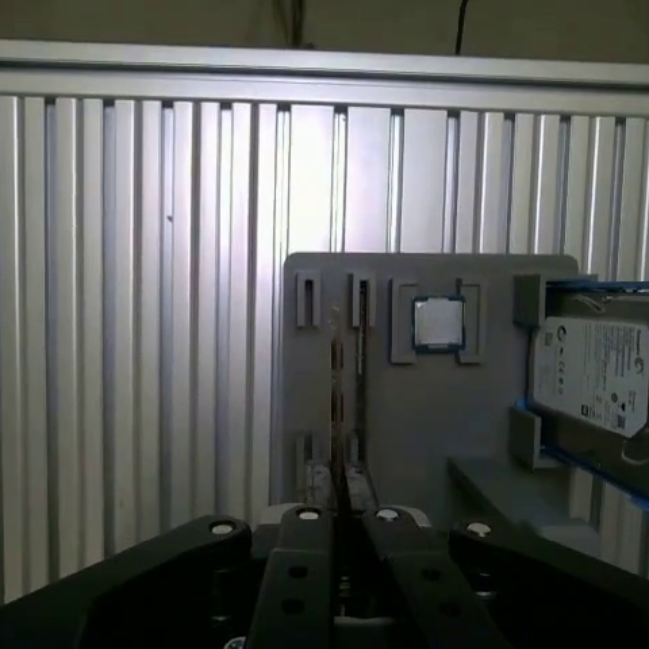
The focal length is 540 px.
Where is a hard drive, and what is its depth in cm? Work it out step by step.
Pixel: (628, 388)
Edge pixels: (628, 284), (628, 490)
Size in the image = 490 - 284 = 206 px
Actual size ≈ 10.4 cm
Depth = focal length × actual size / size in the image = 540 × 10.4 / 206 = 27.3 cm
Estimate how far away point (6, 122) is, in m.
0.357
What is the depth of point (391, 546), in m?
0.097
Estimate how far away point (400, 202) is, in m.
0.367
